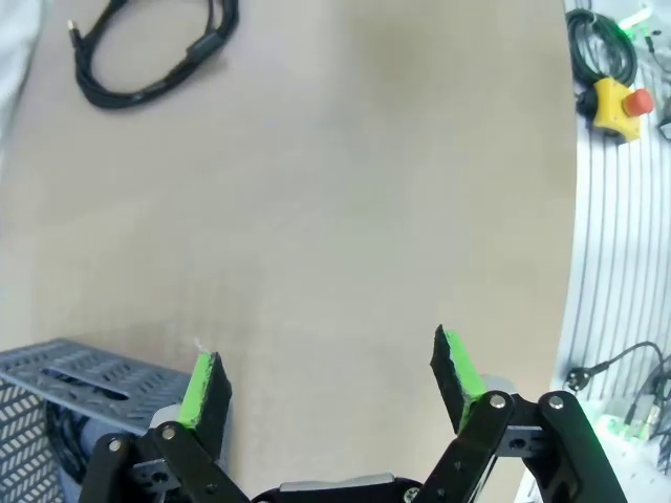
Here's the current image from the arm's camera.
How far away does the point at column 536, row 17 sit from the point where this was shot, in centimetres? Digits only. 31.1
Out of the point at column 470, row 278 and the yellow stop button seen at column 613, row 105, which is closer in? point at column 470, row 278
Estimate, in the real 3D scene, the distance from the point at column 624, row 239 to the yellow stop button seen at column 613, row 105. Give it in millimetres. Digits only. 206
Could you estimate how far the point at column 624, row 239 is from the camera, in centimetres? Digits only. 47.3
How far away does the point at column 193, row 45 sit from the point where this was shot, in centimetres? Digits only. 26.8
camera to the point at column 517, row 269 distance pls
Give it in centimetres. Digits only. 31.6
